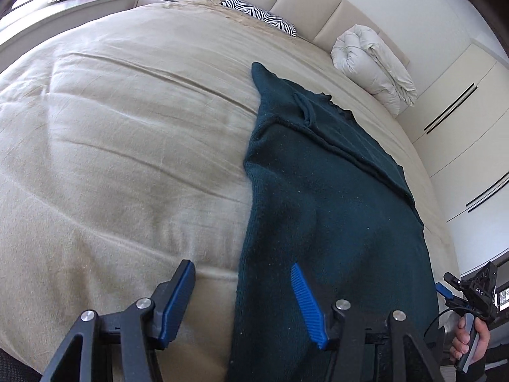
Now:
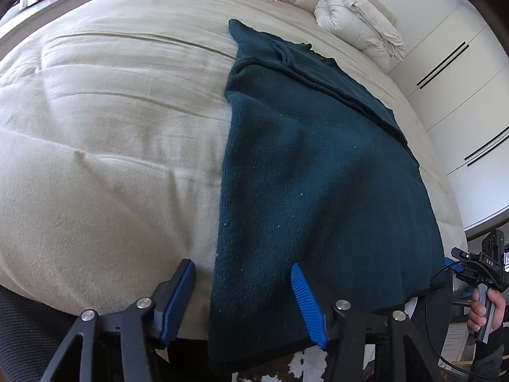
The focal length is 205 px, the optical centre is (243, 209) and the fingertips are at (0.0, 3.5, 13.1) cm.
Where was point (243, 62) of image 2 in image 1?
[266, 123]
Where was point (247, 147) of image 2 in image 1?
[265, 242]
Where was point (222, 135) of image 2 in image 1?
[240, 223]
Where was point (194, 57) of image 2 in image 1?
[213, 111]
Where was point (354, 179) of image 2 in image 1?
[363, 265]
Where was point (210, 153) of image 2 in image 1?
[225, 246]
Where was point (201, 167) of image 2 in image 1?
[215, 263]
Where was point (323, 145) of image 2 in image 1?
[338, 229]
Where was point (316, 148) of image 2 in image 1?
[331, 233]
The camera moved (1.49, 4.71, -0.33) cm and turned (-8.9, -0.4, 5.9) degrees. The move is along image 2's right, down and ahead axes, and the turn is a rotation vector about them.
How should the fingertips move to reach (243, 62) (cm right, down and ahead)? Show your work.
In image 1: (266, 123)
Lens distortion: too large to triangulate
Depth by eye ≈ 20.3 cm
Right of the camera ≈ 0.1 cm
Down from the camera ≈ -17.9 cm
From the fingertips = (right, down, depth) - fingertips = (0.1, -17.9, 20.3) - (0.0, 3.5, 13.1) = (0.1, -21.4, 7.2) cm
Between the fingers? no
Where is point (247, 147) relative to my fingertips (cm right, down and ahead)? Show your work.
In image 1: (265, 242)
Lens distortion: small
Corrected for the turn = (265, 242) rotated by (8.9, 0.4, -5.9) degrees = (268, 207)
Disparity in y = 207 - 147 = 60 px
Pixels from centre = 207 - 209 = -2 px
Depth = (focal length · move down - pixels from centre · move ahead) / disparity = (205 · 4.71 - (-2) · (-0.33)) / 60 = (965.55 - 0.66) / 60 = 964.89 / 60 = 16.1 cm
Right of the camera ≈ 0.3 cm
Down from the camera ≈ -5.1 cm
From the fingertips = (right, down, depth) - fingertips = (0.3, -5.1, 16.1) - (0.0, 3.5, 13.1) = (0.3, -8.6, 3.0) cm
Between the fingers? no
